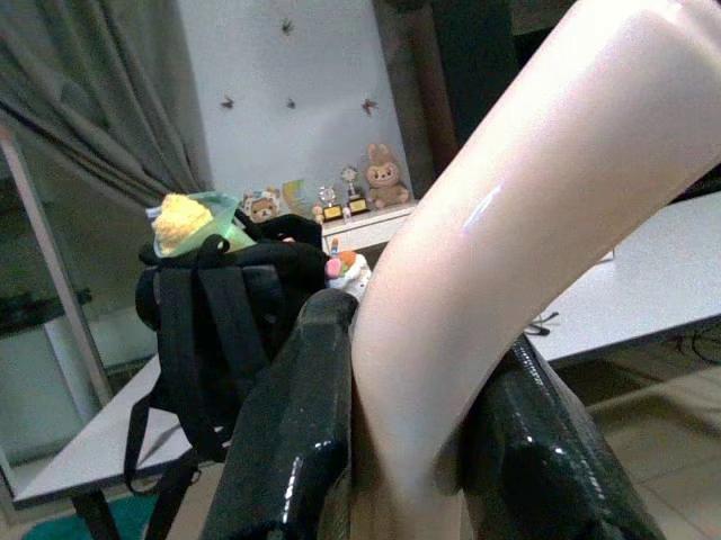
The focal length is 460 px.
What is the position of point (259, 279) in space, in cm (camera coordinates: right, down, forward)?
(-11.8, 1.7, 54.2)

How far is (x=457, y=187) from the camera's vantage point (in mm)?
61

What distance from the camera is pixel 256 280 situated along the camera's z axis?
1.768 ft

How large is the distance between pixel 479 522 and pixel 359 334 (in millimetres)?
32

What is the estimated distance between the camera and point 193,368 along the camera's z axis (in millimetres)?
491

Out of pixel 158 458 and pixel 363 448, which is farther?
pixel 158 458

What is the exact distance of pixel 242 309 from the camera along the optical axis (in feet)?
1.678

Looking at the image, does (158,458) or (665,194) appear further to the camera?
(158,458)

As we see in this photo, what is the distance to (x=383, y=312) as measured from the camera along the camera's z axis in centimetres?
6.4

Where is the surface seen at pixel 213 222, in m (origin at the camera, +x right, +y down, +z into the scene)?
(-0.182, -0.054, 0.572)

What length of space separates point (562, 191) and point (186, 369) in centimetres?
50.1

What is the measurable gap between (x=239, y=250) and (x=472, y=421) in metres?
0.532

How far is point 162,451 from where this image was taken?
64.0cm

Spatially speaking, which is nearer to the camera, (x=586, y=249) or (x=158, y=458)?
(x=586, y=249)

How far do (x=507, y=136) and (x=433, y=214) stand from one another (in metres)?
0.014

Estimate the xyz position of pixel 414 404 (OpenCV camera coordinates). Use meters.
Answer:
(0.008, 0.020, 0.064)

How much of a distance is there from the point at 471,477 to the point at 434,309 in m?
0.025

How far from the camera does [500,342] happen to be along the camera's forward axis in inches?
2.46

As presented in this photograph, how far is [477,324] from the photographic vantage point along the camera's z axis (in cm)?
6.1

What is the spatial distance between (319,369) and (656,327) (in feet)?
2.482

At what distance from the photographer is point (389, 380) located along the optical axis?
64 mm
